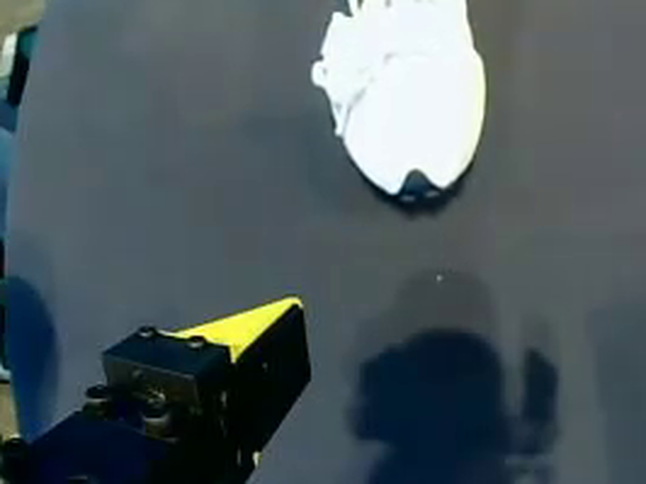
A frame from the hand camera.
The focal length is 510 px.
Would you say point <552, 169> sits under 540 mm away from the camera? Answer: Yes.
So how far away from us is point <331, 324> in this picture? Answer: Around 350 mm.
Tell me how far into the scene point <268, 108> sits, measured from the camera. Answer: Around 380 mm.
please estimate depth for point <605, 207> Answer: 313 mm.
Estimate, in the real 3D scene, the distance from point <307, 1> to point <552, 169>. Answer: Estimated: 236 mm.
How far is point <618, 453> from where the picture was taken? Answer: That's 293 mm.
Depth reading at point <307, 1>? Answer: About 386 mm.
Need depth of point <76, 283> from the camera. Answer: About 403 mm from the camera.
